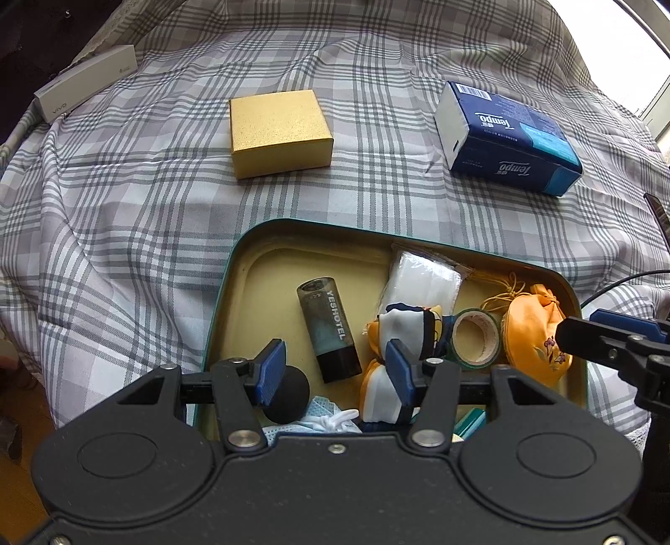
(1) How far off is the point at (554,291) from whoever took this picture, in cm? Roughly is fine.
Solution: I'd say 25 centimetres.
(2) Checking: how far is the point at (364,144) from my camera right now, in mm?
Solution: Looks like 294 millimetres.
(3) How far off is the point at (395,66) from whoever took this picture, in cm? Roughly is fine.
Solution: Estimated at 39 centimetres.
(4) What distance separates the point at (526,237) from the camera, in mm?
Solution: Maybe 275 millimetres.
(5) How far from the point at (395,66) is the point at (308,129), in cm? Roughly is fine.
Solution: Around 26 centimetres, point to point.
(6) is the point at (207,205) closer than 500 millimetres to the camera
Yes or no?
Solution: Yes.
